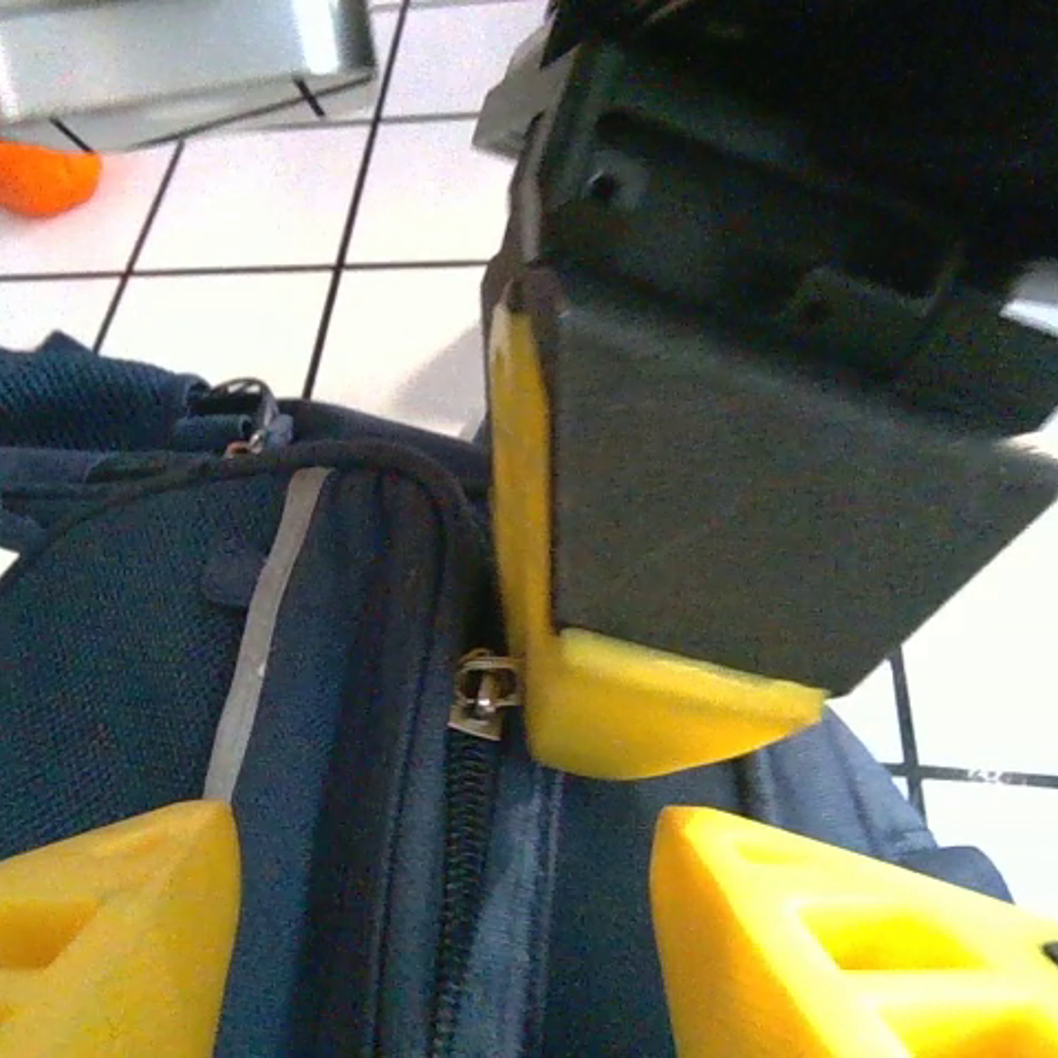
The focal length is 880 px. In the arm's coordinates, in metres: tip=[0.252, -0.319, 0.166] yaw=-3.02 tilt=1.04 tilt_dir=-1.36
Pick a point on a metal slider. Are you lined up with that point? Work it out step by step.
Metal slider: pixel (483, 695)
Spot straight below the gripper: (476, 902)
Gap right in the picture ≈ 0.002 m
Gap up in the picture ≈ 0.028 m
Picture right, in the arm's axes = (cos(yaw), sin(yaw)) = (cos(-3.02), sin(-3.02)) = (-0.993, -0.121)
Picture up, in the arm's axes = (-sin(yaw), cos(yaw)) = (0.121, -0.993)
Move = gap right × picture right + gap up × picture up = 0.002 × (-0.993, -0.121) + 0.028 × (0.121, -0.993) = (0.001, -0.028) m
Goal = tip + move = (0.252, -0.319) + (0.001, -0.028) = (0.253, -0.347) m
Length of the move = √(0.001² + (-0.028)²) = 0.028 m
Lined up (within 0.02 m)? 0.028 ≥ 0.02, so no
